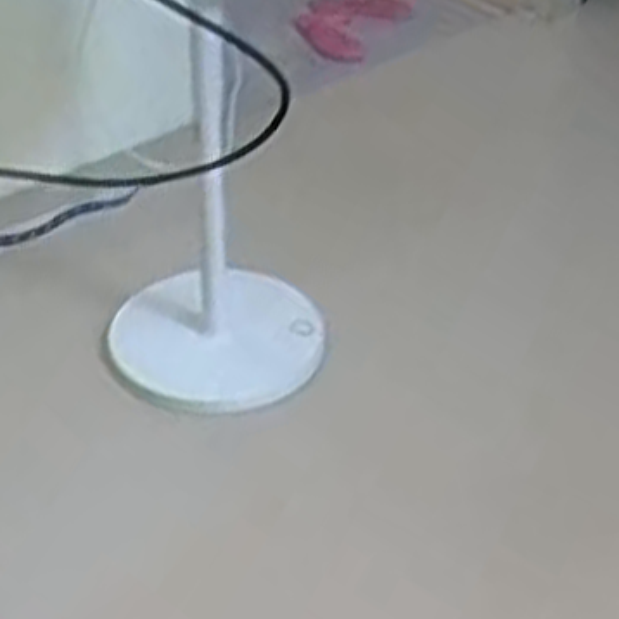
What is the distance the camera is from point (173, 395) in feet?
6.37

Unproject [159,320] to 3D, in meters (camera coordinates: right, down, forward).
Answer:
(-0.218, 0.016, 1.976)

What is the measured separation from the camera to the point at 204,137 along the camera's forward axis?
179.0 centimetres

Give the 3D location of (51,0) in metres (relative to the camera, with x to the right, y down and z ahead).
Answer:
(-0.355, -0.425, 1.841)

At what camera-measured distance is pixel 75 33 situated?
1.84m

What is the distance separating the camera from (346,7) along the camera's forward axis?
2886 millimetres

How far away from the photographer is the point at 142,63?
5.797 feet

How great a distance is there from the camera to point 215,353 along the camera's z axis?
1.98 meters

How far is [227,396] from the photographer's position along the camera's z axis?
1.95 m

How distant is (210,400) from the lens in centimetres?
195.1

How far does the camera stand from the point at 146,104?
183.1cm
